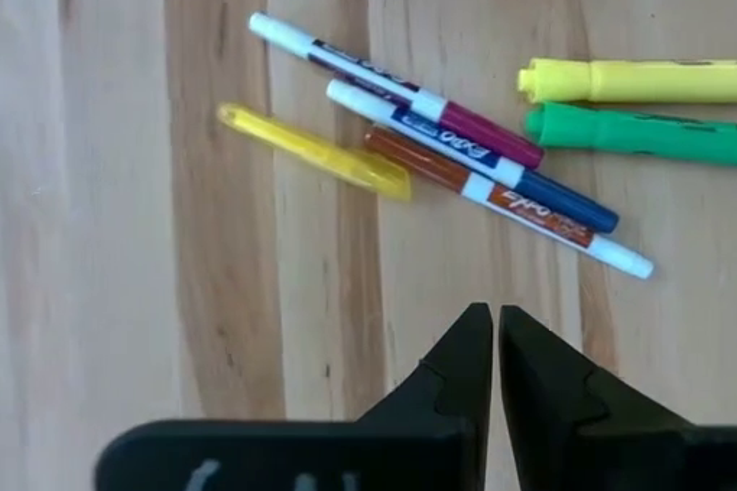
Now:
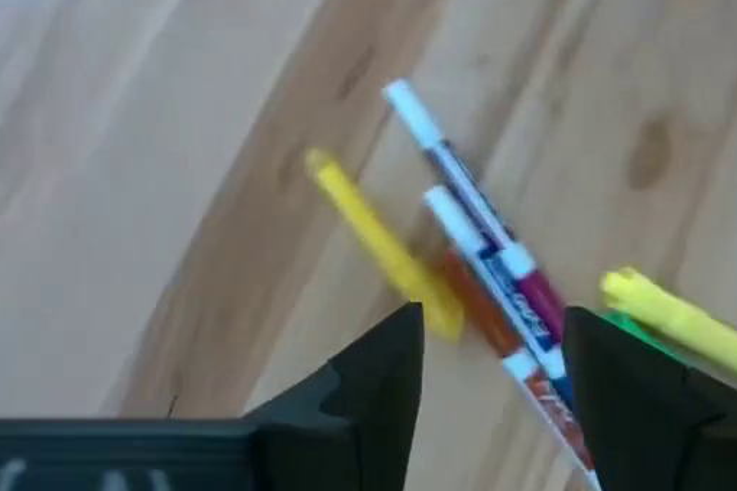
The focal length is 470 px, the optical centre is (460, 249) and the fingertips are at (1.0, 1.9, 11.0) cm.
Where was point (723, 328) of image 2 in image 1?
[648, 66]
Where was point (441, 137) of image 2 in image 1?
[312, 40]
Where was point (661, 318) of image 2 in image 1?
[581, 89]
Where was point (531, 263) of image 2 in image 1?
[441, 101]
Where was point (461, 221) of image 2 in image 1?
[366, 98]
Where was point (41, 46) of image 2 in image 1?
out of view
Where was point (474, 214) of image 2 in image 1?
[372, 87]
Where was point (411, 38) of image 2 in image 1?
out of view
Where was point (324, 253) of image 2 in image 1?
[276, 182]
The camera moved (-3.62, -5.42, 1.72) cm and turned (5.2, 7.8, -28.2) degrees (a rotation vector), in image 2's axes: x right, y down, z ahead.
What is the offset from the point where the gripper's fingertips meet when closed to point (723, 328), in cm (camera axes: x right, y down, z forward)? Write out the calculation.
In image 1: (648, 66)
Lens distortion: small
Corrected for the turn = (648, 66) rotated by (-5.2, -7.8, 28.2) degrees = (625, 207)
Disparity in y = 207 - 328 = -121 px
Pixels from centre = 207 - 249 = -42 px
Depth = (focal length × move down - pixels from centre × move ahead) / disparity = (470 × (-5.42) - (-42) × 1.72) / (-121) = (-2547.4 - (-72.24)) / (-121) = -2475.16 / (-121) = 20.5 cm
Right of the camera = (x - centre x) × depth / focal length = (723 - 460) × 20.5 / 470 = 11.5 cm
Down from the camera = (y - centre y) × depth / focal length = (328 - 249) × 20.5 / 470 = 3.4 cm
Offset = (right, down, depth) - fingertips = (11.5, 3.4, 20.5) - (1.0, 1.9, 11.0) = (10.5, 1.5, 9.5) cm
Between the fingers? no
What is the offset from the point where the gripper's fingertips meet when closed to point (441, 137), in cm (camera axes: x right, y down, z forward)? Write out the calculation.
In image 1: (312, 40)
Lens distortion: small
Corrected for the turn = (312, 40) rotated by (-5.2, -7.8, 28.2) degrees = (357, 22)
Disparity in y = 22 - 137 = -115 px
Pixels from centre = 22 - 249 = -227 px
Depth = (focal length × move down - pixels from centre × move ahead) / disparity = (470 × (-5.42) - (-227) × 1.72) / (-115) = (-2547.4 - (-390.44)) / (-115) = -2156.96 / (-115) = 18.8 cm
Right of the camera = (x - centre x) × depth / focal length = (441 - 460) × 18.8 / 470 = -0.8 cm
Down from the camera = (y - centre y) × depth / focal length = (137 - 249) × 18.8 / 470 = -4.5 cm
Offset = (right, down, depth) - fingertips = (-0.8, -4.5, 18.8) - (1.0, 1.9, 11.0) = (-1.8, -6.4, 7.8) cm
Between the fingers? no
